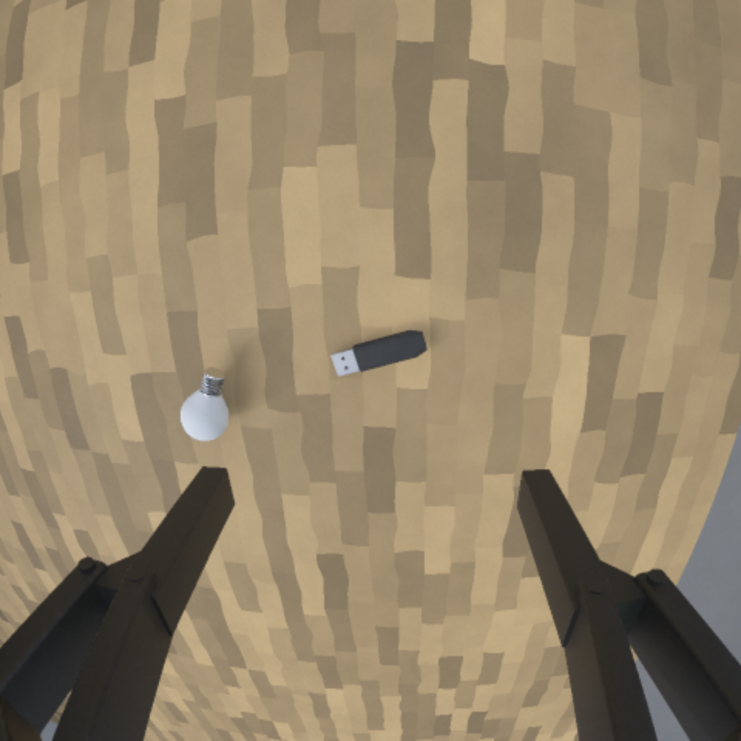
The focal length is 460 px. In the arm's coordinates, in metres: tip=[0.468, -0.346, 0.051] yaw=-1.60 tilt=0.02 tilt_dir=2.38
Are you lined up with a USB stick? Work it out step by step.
USB stick: pixel (380, 352)
Spot straight below the gripper: (387, 364)
Error right in the image ~ -0.003 m
Error up in the image ~ 0.007 m
Image right, in the arm's axes = (cos(yaw), sin(yaw)) = (cos(-1.60), sin(-1.60)) = (-0.029, -1.000)
Image up, in the arm's axes = (-sin(yaw), cos(yaw)) = (1.000, -0.029)
Move = error right * image right + error up * image up = -0.003 * (-0.029, -1.000) + 0.007 * (1.000, -0.029) = (0.007, 0.003) m
Target = tip + move = (0.468, -0.346) + (0.007, 0.003) = (0.475, -0.343) m
Distance to move = sqrt(0.007**2 + 0.003**2) = 0.008 m
Lined up (within 0.02 m)? 0.008 < 0.02, so yes
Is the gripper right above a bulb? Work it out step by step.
Bulb: pixel (206, 408)
Spot straight below the gripper: (387, 364)
Error right in the image ~ -0.095 m
Error up in the image ~ -0.019 m
Image right, in the arm's axes = (cos(yaw), sin(yaw)) = (cos(-1.60), sin(-1.60)) = (-0.029, -1.000)
Image up, in the arm's axes = (-sin(yaw), cos(yaw)) = (1.000, -0.029)
Move = error right * image right + error up * image up = -0.095 * (-0.029, -1.000) + (-0.019) * (1.000, -0.029) = (-0.016, 0.096) m
Target = tip + move = (0.468, -0.346) + (-0.016, 0.096) = (0.452, -0.250) m
Distance to move = sqrt((-0.016)**2 + 0.096**2) = 0.097 m
Lined up (within 0.02 m)? 0.097 >= 0.02, so no
